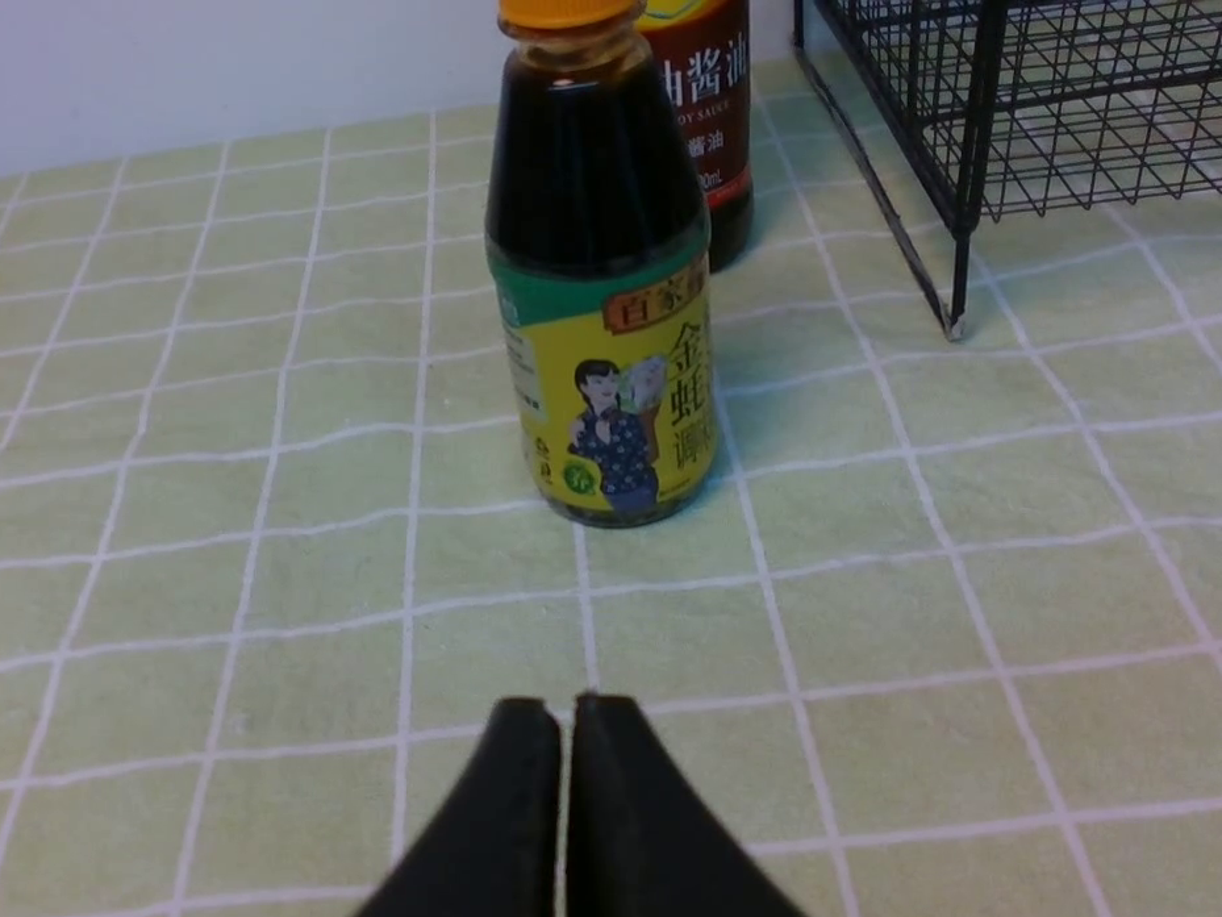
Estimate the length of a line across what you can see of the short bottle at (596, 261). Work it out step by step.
True size ≈ 5.5 cm
Opposite edges: (490, 266), (708, 256)
Size in pixels = √((708 − 490)² + (266 − 256)²) = 218 px
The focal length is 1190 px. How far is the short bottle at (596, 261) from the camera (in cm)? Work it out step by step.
Distance from the camera = focal length × true size ÷ size in pixels = 1190 × 5.5 ÷ 218 = 30.0 cm
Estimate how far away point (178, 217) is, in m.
0.52
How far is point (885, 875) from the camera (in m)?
0.26
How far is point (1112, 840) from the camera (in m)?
0.26
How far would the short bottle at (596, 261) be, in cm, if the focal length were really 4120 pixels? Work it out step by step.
Distance from the camera = focal length × true size ÷ size in pixels = 4120 × 5.5 ÷ 218 = 103.9 cm
